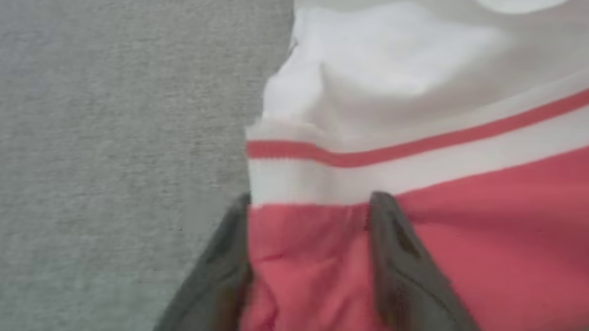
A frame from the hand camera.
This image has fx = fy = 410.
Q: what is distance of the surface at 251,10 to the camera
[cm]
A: The surface at 251,10 sits about 15.0cm away.
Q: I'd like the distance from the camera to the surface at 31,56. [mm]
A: It's about 147mm away.
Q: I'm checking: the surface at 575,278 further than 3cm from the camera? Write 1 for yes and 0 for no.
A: 1
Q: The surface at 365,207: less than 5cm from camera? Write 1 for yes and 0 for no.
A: 0
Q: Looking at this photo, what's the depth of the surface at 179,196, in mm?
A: Roughly 104mm.
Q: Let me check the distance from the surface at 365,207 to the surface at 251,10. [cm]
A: Straight line: 9.1cm.
